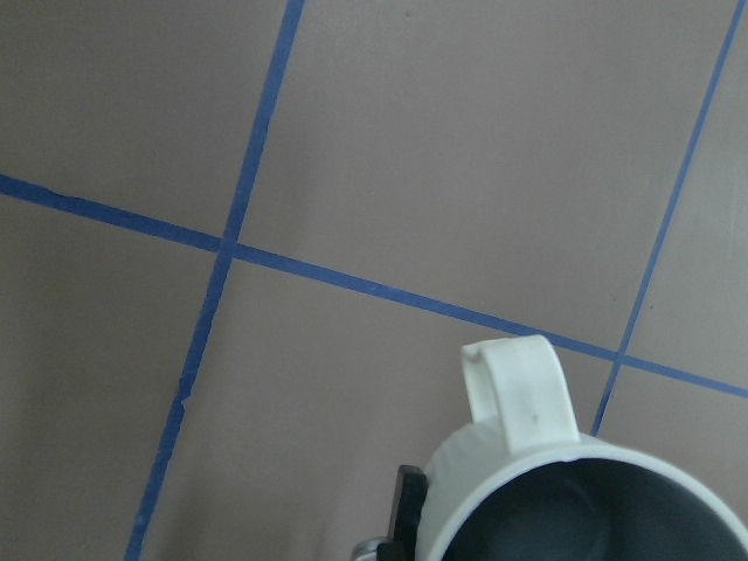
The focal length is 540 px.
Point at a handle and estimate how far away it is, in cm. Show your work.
Position in the image: (516, 382)
Endpoints: (508, 339), (529, 446)
Span in the image = sqrt((529 - 508)^2 + (446 - 339)^2) = 109 px
Actual span: about 3.5 cm
Distance = focal length * actual span / span in the image = 540 * 3.5 / 109 = 17.3 cm
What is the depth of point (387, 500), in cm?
43.5
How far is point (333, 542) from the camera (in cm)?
42.0
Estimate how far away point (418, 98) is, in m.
0.38
